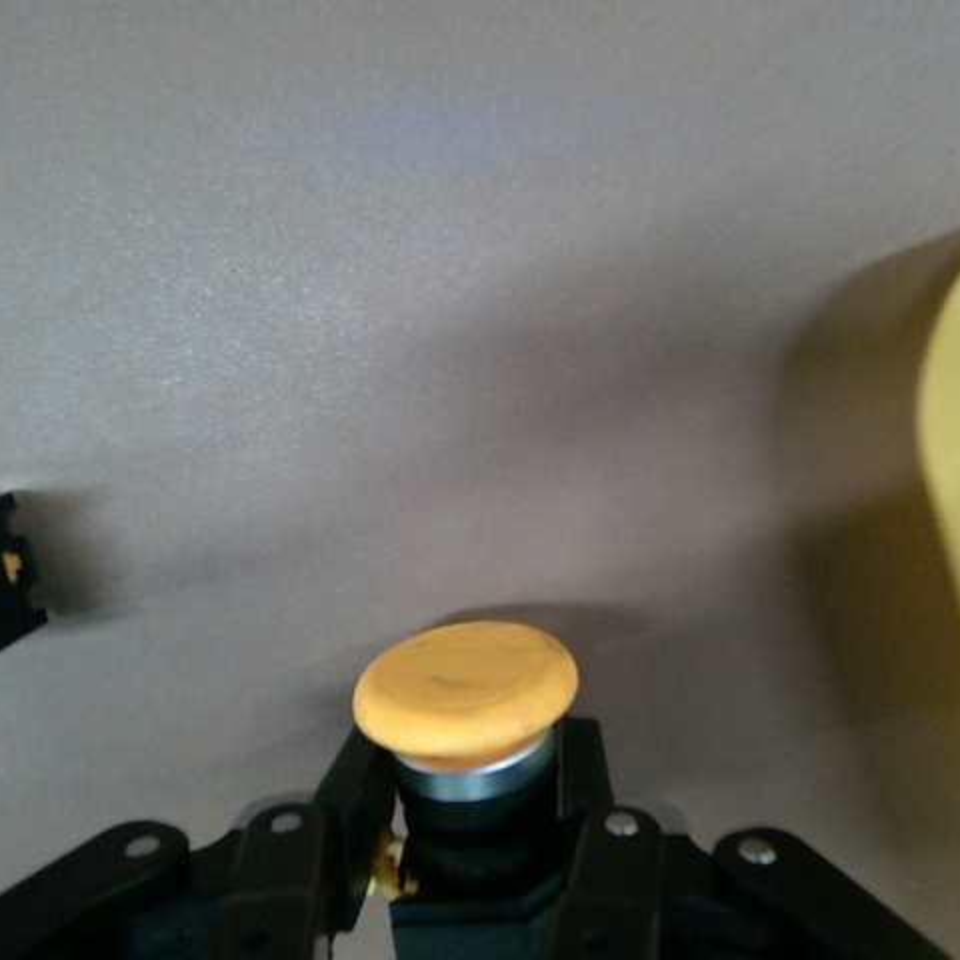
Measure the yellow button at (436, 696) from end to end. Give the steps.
Real span ≈ 3.8 cm
Endpoints: (355, 696), (575, 696)
Span in the image = 575 - 355 = 220 px
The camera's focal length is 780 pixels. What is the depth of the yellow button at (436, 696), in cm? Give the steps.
Depth = focal length × real span / span in the image = 780 × 3.8 / 220 = 13.5 cm
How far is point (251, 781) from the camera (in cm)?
17.3
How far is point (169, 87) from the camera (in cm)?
14.4
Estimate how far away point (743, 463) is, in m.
0.153
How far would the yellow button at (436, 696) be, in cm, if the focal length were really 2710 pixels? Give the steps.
Depth = focal length × real span / span in the image = 2710 × 3.8 / 220 = 46.8 cm
